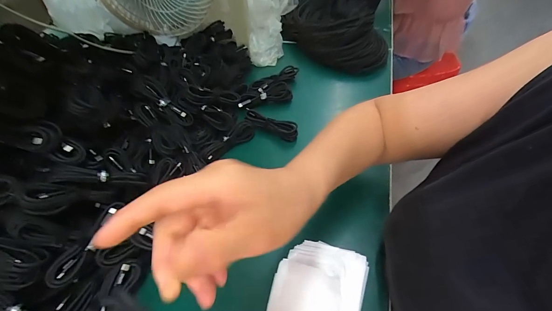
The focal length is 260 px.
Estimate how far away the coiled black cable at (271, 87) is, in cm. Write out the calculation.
Endpoints: (237, 104), (295, 77)
True span ≈ 13.5 cm
Apparent span = √((295 − 237)² + (104 − 77)²) = 64 px
Distance = focal length × true span / apparent span = 260 × 13.5 / 64 = 54.8 cm
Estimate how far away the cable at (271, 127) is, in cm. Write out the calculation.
Endpoints: (244, 118), (297, 134)
True span ≈ 10.4 cm
Apparent span = √((297 − 244)² + (134 − 118)²) = 55 px
Distance = focal length × true span / apparent span = 260 × 10.4 / 55 = 49.2 cm
